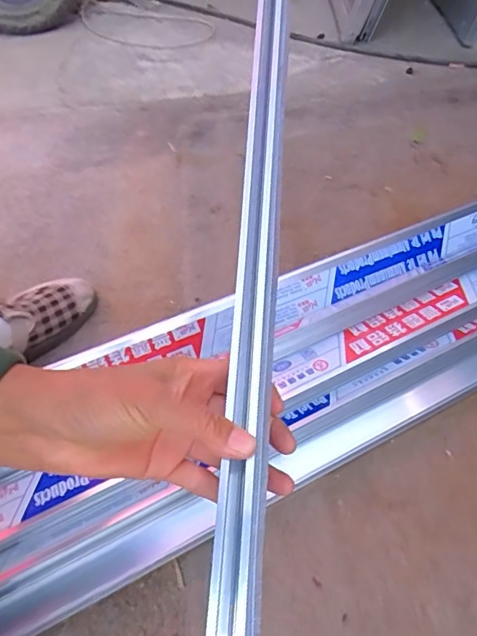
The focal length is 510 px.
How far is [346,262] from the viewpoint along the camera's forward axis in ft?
2.122

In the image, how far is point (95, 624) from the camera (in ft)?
1.546

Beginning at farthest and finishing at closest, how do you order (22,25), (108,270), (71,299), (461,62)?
(22,25) > (461,62) > (108,270) > (71,299)

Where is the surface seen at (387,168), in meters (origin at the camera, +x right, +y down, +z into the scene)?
(0.260, -0.260, 0.871)

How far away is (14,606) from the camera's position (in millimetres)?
453

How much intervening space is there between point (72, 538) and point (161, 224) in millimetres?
504

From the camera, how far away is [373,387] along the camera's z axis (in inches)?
21.33

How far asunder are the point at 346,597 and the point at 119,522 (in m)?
0.220

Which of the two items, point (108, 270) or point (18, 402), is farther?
point (108, 270)

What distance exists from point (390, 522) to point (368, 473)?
0.175 ft

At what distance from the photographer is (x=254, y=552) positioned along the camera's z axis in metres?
0.279

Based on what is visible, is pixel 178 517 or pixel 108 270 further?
pixel 108 270

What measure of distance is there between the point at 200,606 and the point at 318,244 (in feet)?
1.669

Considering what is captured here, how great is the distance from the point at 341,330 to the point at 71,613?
0.384 m

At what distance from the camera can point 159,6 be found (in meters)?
1.433

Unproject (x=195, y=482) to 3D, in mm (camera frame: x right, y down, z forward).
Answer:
(-27, 108, 334)

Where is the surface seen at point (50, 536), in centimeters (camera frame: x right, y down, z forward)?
(-16.6, 19.6, 47.2)

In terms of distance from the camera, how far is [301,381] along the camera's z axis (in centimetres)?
53.9

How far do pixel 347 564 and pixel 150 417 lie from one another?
296 millimetres

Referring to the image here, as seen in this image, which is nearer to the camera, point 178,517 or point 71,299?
point 178,517

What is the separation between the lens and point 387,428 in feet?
1.750

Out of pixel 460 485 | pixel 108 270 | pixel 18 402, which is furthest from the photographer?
pixel 108 270

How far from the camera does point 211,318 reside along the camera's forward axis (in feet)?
1.999
